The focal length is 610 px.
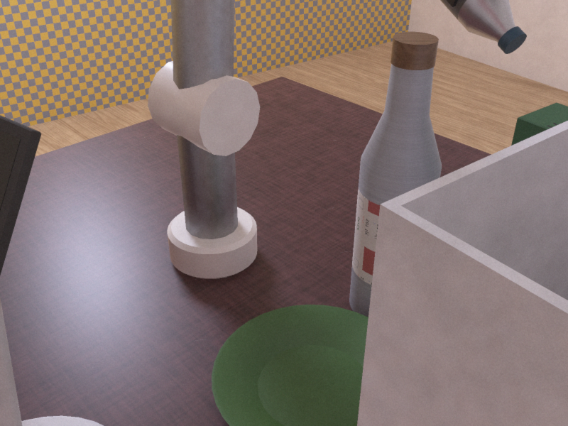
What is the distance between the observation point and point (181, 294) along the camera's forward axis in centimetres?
54.1

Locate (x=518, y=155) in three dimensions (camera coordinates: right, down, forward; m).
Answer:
(0.112, -0.027, 0.291)

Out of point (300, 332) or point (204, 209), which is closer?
point (300, 332)

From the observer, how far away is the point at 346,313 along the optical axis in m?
0.494

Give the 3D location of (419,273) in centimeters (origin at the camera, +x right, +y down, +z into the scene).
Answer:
(5.4, 2.4, 24.3)

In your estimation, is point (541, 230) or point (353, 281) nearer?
point (541, 230)

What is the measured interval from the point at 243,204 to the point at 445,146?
29.2 cm

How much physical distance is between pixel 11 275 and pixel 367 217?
0.333m

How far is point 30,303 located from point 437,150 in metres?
0.364

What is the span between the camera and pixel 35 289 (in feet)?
1.790

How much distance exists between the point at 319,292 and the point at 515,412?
0.321 m

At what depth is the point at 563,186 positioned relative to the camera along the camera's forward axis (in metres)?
0.339

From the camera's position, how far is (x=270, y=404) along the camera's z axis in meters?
0.433

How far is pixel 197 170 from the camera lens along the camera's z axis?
51.4 cm

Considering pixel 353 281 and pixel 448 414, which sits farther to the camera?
pixel 353 281

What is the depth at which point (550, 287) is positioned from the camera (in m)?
0.395

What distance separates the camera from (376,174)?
0.440 meters
